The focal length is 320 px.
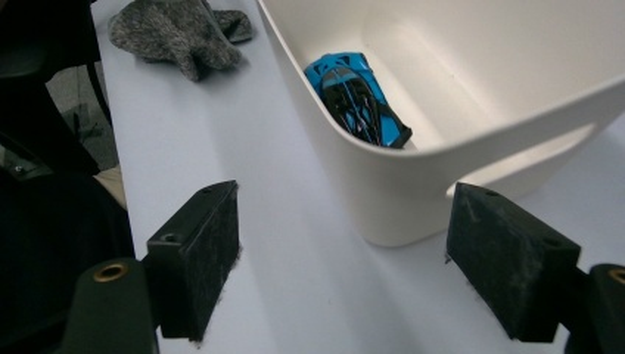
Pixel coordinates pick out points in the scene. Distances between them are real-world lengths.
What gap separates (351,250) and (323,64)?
0.191 m

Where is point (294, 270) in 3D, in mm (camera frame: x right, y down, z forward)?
(-14, 75, 256)

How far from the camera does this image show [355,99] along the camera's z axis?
287 mm

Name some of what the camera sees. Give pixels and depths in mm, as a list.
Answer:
- blue toy car (357,101): 286 mm

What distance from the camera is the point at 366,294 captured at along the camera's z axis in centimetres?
23.9

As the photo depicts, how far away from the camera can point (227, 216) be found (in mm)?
89

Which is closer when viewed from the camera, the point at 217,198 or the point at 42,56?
the point at 217,198

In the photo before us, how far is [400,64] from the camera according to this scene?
34.3 cm

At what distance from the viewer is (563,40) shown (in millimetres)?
230

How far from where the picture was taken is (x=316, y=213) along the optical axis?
278 millimetres

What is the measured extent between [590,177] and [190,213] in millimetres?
317

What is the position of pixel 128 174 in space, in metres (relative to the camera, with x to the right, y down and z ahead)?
(-0.189, -0.002, 0.330)

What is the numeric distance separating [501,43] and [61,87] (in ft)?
6.050

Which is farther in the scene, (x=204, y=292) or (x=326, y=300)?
(x=326, y=300)

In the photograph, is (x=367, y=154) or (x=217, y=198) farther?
(x=367, y=154)

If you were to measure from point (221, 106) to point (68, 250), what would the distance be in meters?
0.229

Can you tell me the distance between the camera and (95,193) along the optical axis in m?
0.415

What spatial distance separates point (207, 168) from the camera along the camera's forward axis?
319mm
